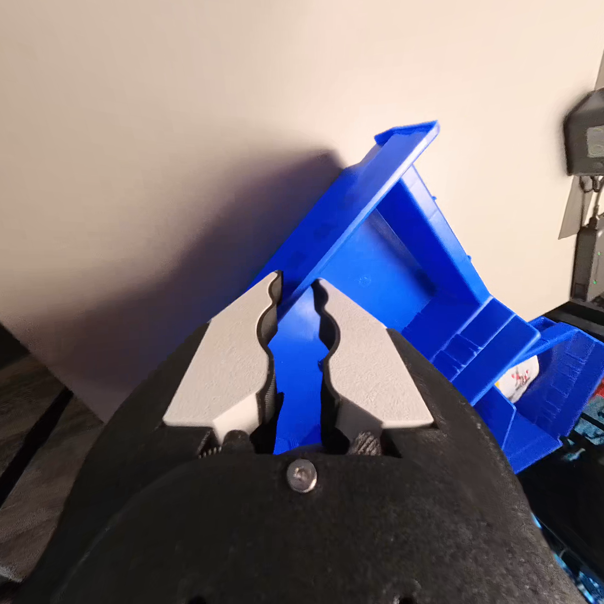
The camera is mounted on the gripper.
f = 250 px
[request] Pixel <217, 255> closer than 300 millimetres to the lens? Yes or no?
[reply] Yes
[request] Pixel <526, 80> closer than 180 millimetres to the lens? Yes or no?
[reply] No
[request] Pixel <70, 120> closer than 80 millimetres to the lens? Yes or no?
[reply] No
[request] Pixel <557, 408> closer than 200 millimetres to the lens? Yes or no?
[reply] No
